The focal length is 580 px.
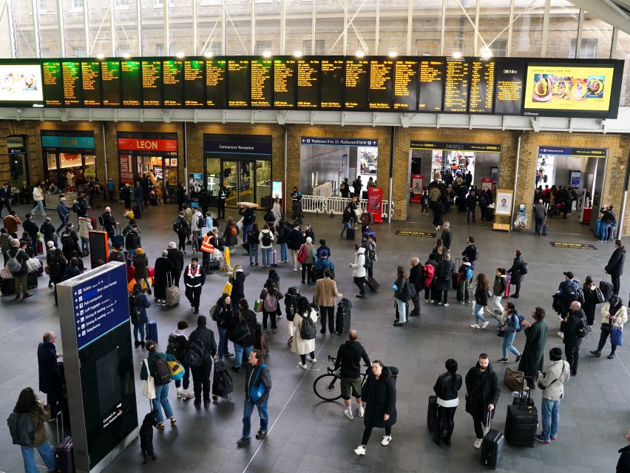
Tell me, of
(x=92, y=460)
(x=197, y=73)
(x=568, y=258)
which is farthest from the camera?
(x=197, y=73)

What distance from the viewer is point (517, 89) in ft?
65.7

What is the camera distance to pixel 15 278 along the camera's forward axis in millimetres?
14302

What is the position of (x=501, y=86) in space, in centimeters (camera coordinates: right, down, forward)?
(643, -517, 2006)

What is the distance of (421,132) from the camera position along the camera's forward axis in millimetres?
23438

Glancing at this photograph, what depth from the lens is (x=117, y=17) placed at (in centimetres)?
2543

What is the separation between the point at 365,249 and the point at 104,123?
18.3 m

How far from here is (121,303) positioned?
8.06 m

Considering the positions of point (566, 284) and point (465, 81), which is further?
point (465, 81)

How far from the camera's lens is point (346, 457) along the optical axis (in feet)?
26.3

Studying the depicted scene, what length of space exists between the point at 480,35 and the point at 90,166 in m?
19.4

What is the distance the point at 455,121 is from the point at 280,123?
6877 mm

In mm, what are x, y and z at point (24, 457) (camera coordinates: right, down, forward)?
(-3679, 2785, 7277)

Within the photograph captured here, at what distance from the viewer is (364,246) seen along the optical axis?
14.8 meters

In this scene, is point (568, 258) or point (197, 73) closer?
point (568, 258)

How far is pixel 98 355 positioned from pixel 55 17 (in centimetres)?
2382

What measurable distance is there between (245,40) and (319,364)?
17.5 metres

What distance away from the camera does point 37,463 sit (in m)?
7.90

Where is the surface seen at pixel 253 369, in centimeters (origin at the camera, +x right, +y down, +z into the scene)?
(-87, 187, 811)

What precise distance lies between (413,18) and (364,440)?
18.7m

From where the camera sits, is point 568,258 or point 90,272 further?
point 568,258

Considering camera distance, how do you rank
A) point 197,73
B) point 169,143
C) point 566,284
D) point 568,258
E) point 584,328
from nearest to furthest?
point 584,328 → point 566,284 → point 568,258 → point 197,73 → point 169,143

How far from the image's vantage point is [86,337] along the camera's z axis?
7.29 m
